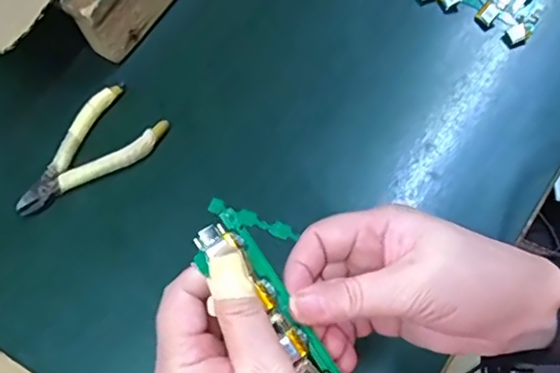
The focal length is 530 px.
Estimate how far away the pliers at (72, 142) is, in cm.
41.6
